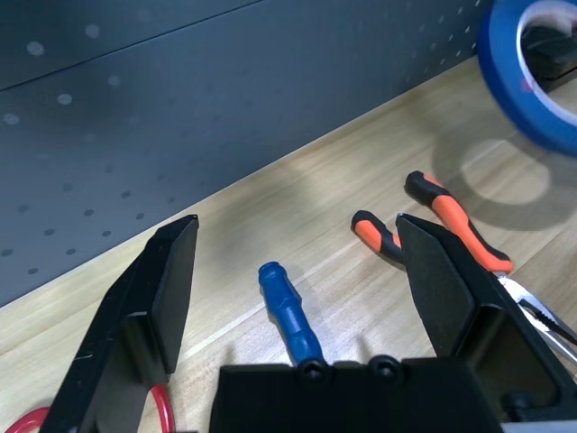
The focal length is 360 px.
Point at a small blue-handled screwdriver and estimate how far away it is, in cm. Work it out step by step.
Location: (283, 299)
Opposite edges: (275, 319), (301, 307)
Span in pixels = √((301 - 275)² + (319 - 307)²) = 29 px
Physical span ≈ 1.7 cm
Distance = focal length × physical span / span in pixels = 360 × 1.7 / 29 = 21.1 cm
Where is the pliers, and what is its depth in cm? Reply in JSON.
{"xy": [421, 187], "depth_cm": 27.4}
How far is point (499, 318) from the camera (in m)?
0.079
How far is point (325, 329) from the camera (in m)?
0.222
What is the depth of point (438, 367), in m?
0.062
